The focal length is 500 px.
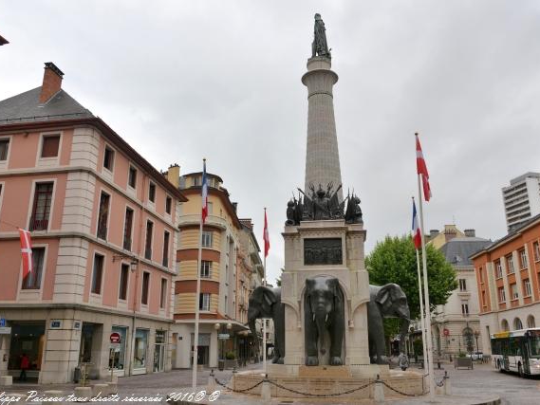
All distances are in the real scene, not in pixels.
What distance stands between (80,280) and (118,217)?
5557mm

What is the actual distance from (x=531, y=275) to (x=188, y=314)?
3174cm

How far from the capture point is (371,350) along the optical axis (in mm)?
17849

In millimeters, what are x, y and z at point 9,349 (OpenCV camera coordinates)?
(-13329, 7542, 25628)

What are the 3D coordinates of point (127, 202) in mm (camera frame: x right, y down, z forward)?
(-8943, 0, 31291)

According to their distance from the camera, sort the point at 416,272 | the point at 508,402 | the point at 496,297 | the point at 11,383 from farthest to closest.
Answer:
the point at 496,297
the point at 416,272
the point at 11,383
the point at 508,402

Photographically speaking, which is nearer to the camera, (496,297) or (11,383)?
(11,383)

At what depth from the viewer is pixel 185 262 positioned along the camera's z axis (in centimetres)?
4410

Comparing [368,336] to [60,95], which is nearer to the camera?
[368,336]

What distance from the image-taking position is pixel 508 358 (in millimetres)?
31582

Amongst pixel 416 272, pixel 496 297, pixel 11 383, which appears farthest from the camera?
pixel 496 297

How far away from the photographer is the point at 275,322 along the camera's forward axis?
61.1ft

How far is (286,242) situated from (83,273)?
1250 cm

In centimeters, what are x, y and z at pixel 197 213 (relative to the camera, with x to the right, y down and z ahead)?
(-657, 104, 4527)

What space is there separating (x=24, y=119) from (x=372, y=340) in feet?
74.5

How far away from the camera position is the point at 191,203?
1809 inches

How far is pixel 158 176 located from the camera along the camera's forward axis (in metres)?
35.7

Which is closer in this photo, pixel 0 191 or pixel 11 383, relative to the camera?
pixel 11 383

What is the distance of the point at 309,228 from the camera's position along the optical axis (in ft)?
59.7

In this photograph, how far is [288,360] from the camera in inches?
681

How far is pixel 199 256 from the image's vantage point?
19.5 meters

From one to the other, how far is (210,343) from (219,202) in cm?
1292

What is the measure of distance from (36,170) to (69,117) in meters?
3.56
